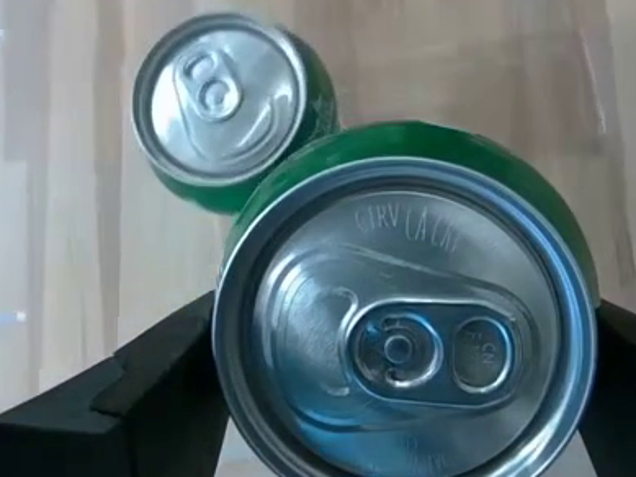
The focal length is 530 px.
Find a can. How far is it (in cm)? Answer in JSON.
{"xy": [409, 299], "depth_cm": 8.5}
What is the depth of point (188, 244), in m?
0.283
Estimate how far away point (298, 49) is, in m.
0.158
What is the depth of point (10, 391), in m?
0.284
